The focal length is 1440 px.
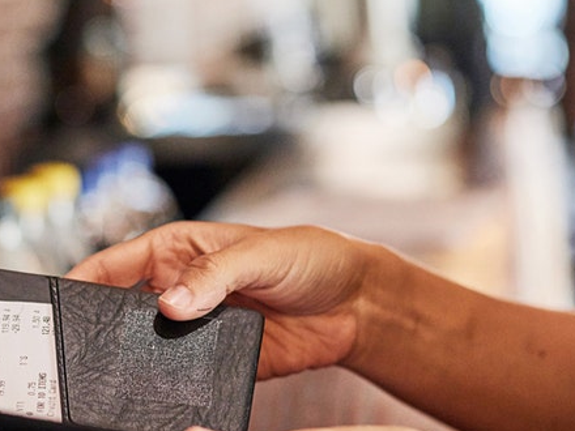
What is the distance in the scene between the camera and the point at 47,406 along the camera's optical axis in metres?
0.86

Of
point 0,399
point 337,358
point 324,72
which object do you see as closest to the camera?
point 0,399

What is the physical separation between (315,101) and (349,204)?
2.15 meters

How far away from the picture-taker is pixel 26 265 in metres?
1.75

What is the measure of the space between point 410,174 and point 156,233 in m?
2.34

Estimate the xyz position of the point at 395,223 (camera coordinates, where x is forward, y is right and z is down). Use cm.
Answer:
(252, 19, 2)

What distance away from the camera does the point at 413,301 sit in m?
1.25

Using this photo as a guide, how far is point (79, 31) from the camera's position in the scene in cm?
442

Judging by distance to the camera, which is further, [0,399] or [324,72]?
[324,72]

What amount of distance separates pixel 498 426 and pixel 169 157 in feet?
10.2

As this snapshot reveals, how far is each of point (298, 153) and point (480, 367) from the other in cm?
244

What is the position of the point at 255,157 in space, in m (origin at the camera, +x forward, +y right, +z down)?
(4.35, -0.10, -0.17)

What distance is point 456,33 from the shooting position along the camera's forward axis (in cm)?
470

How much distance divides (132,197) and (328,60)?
1679mm

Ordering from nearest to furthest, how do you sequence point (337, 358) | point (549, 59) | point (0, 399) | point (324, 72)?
point (0, 399), point (337, 358), point (324, 72), point (549, 59)

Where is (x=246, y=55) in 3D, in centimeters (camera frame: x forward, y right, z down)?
(616, -18, -68)

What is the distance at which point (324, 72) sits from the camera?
4916 millimetres

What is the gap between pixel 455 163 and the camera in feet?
11.8

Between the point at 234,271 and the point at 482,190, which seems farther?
the point at 482,190

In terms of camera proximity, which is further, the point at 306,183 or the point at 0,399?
the point at 306,183

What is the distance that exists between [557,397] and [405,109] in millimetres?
3244

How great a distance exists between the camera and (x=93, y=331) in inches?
35.3

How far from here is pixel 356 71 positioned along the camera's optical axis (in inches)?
181
